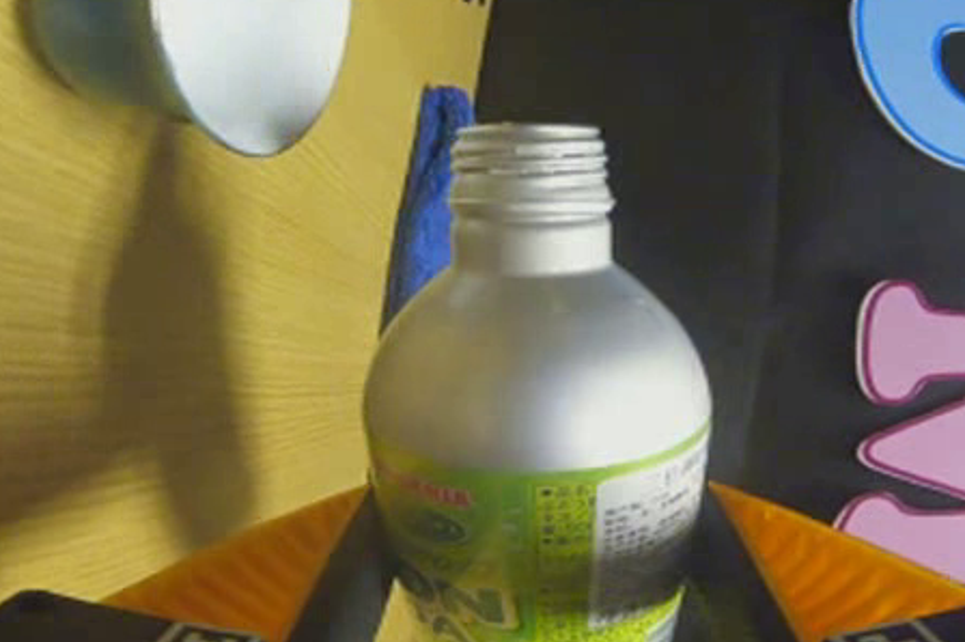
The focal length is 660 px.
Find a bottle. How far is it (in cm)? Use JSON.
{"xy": [541, 380], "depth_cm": 10.1}
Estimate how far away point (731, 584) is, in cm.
10.5
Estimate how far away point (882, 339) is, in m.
0.464
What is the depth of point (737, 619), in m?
0.097
